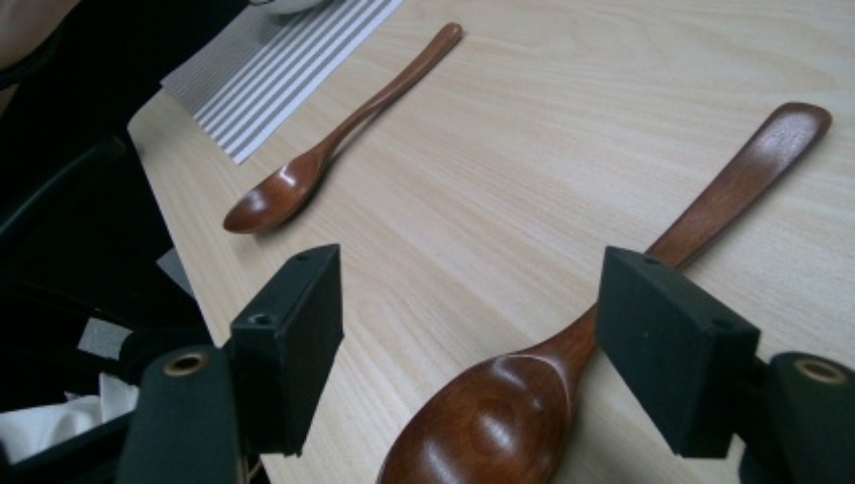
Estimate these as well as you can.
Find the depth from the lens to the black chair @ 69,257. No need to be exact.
40 centimeters
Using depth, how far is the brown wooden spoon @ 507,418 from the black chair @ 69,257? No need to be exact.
45 centimeters
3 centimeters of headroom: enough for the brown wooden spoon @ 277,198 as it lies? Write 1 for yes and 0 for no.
1
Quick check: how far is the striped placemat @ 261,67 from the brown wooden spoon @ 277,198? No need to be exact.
22 centimeters
